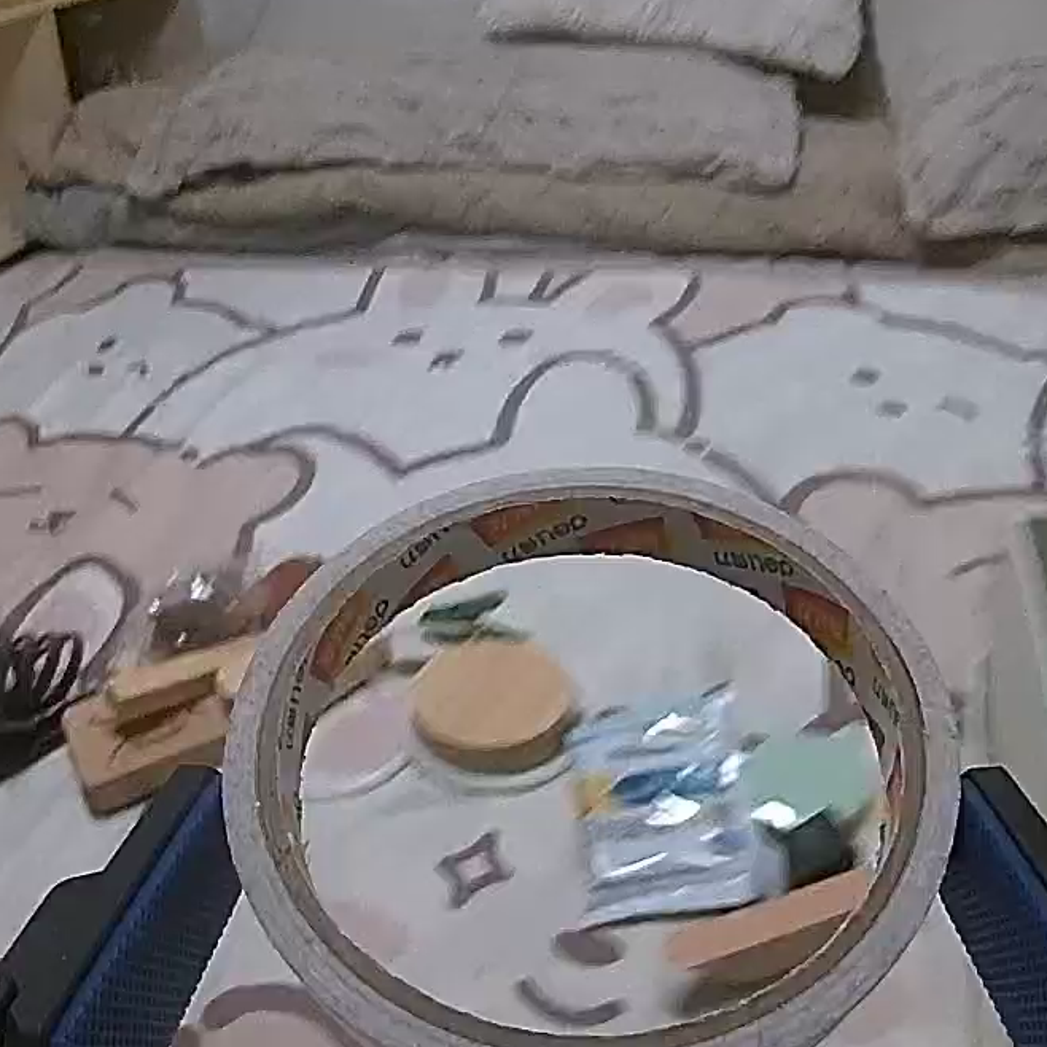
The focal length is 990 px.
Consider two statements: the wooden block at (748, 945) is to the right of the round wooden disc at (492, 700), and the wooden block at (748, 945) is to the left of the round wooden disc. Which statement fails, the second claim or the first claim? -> the second claim
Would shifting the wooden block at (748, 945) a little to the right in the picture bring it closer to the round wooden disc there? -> no
